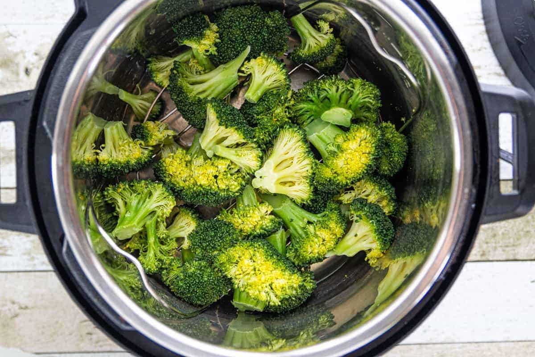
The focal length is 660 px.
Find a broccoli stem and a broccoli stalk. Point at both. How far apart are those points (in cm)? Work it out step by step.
Broccoli stem: at (323, 136), depth ≈ 45.1 cm
Broccoli stalk: at (308, 229), depth ≈ 45.2 cm
Gap in the image plane ≈ 6.5 cm
Depth gap = 45.2 - 45.1 = 0.1 cm
Total distance = √(gap in the image plane² + depth gap²) = √(6.5² + 0.1²) = 6.5 cm
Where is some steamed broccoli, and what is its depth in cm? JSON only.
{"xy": [264, 276], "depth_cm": 43.3}
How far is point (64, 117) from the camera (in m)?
0.378
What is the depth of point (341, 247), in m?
0.455
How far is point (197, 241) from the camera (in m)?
0.450
